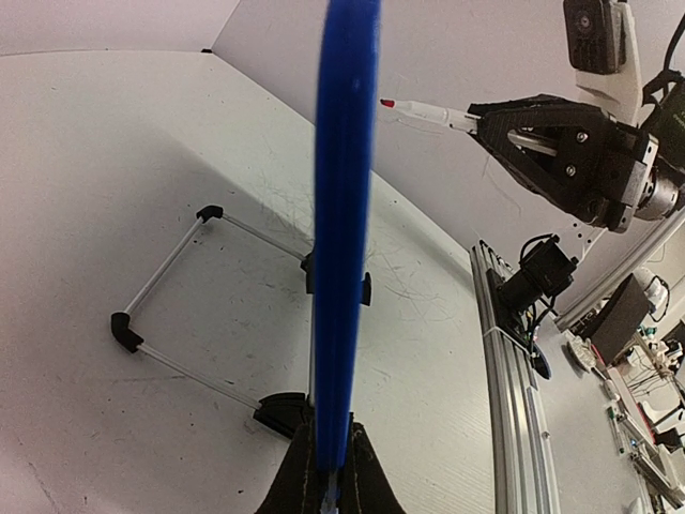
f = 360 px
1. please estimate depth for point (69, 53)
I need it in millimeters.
Depth: 378 millimeters.
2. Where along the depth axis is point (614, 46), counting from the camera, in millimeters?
147 millimeters or so.
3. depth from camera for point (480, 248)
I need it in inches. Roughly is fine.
Somewhere near 29 inches.
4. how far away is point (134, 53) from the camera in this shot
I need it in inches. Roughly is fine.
About 19 inches from the camera.
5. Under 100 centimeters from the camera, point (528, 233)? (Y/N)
Y.
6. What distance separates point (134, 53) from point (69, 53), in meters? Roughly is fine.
~0.13 meters
